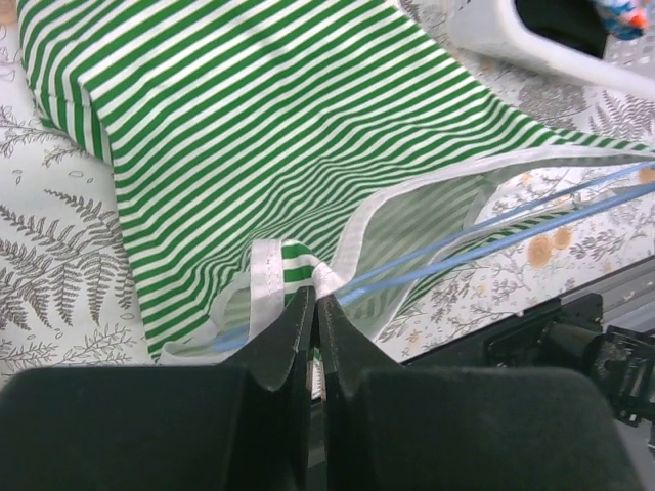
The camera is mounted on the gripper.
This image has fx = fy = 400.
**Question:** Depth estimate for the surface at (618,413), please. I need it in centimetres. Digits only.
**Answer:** 38.0

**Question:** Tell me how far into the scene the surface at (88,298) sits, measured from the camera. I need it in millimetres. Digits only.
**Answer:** 290

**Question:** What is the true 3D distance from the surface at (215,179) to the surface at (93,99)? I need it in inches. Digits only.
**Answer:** 3.3

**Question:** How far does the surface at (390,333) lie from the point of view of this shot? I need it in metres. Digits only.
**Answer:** 0.401

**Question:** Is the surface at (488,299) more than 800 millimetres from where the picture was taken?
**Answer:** No

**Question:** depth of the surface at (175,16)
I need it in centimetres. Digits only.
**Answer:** 24.3

